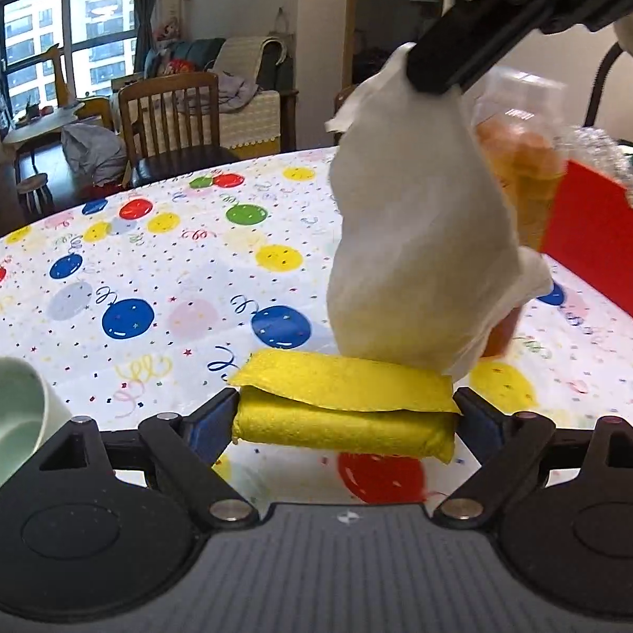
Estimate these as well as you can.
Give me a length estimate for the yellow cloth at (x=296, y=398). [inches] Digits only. 2.9
